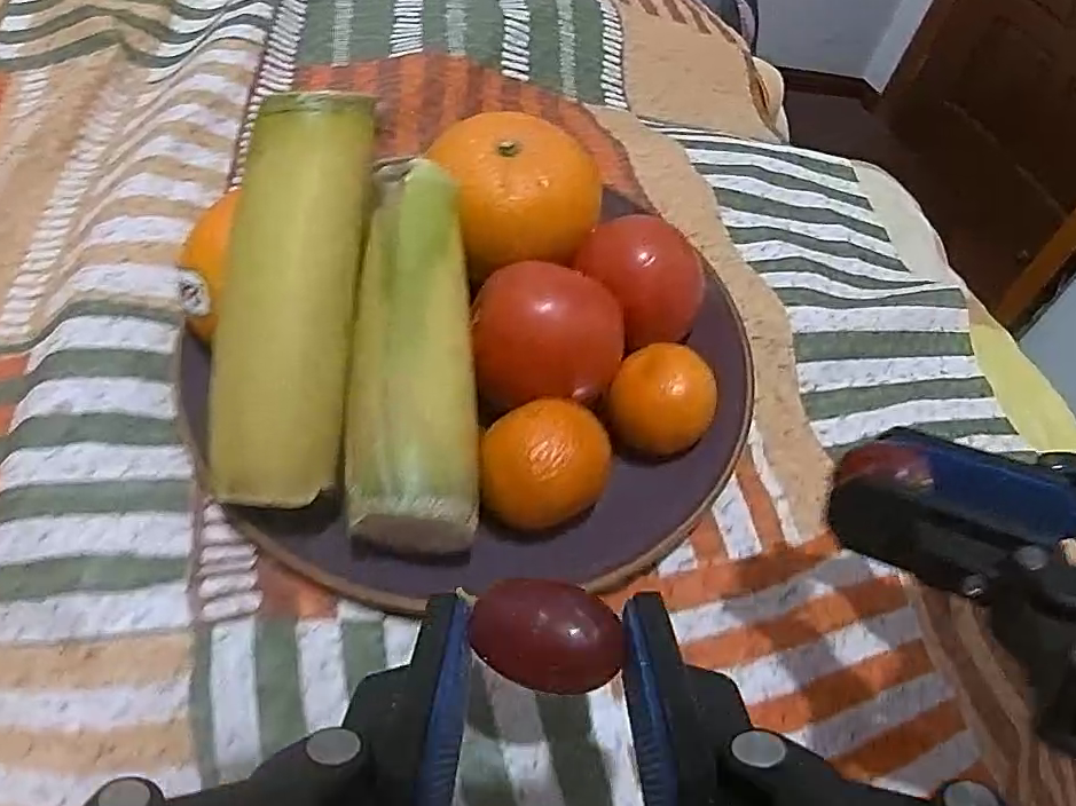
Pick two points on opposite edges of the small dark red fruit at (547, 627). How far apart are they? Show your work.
Physical size ≈ 1.9 cm
Edge pixels: (547, 579), (547, 694)
Apparent size = 694 − 579 = 115 px
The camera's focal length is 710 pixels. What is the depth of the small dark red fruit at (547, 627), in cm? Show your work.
Depth = focal length × physical size ÷ apparent size = 710 × 1.9 ÷ 115 = 11.7 cm
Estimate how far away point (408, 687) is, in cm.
9.2
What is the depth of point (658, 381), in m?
0.21
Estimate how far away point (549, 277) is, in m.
0.20
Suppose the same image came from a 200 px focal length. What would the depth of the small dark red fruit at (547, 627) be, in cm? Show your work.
Depth = focal length × physical size ÷ apparent size = 200 × 1.9 ÷ 115 = 3.3 cm
